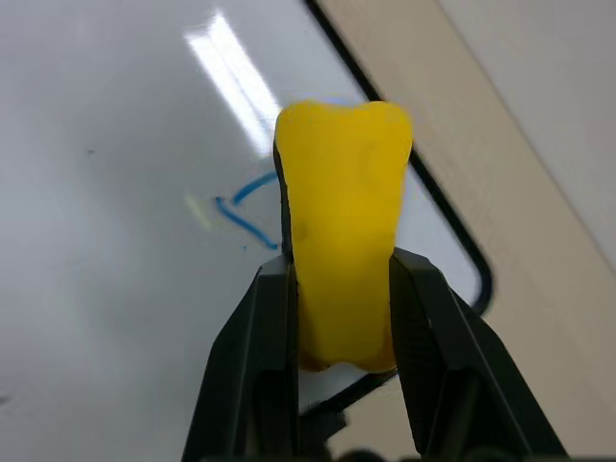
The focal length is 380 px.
> How far away from the viewer does the spot at pixel (259, 178) sit?
(1) 18.1 centimeters (2) 12.2 centimeters
2
> Give an estimate of the distance between the spot at pixel (324, 261) and the spot at pixel (259, 178).
(1) 9.1 centimeters (2) 2.0 centimeters (3) 19.3 centimeters (4) 4.3 centimeters
4
> Depth estimate for the spot at pixel (337, 213), please.
(1) 9.4 centimeters (2) 17.3 centimeters
1
> I'd like the distance from the camera to the spot at pixel (267, 282).
(1) 12.4 centimeters (2) 5.3 centimeters (3) 8.1 centimeters (4) 18.9 centimeters
3
> what is distance between the spot at pixel (267, 282) and the spot at pixel (340, 217)
(1) 11.6 centimeters (2) 24.7 centimeters (3) 5.4 centimeters (4) 2.5 centimeters
4
> Depth-wise, the spot at pixel (218, 350) or the spot at pixel (340, 217): which comes first?
(1) the spot at pixel (340, 217) (2) the spot at pixel (218, 350)
2
> Between the spot at pixel (337, 213) and the spot at pixel (372, 185), what's the distance?
1.2 centimeters.
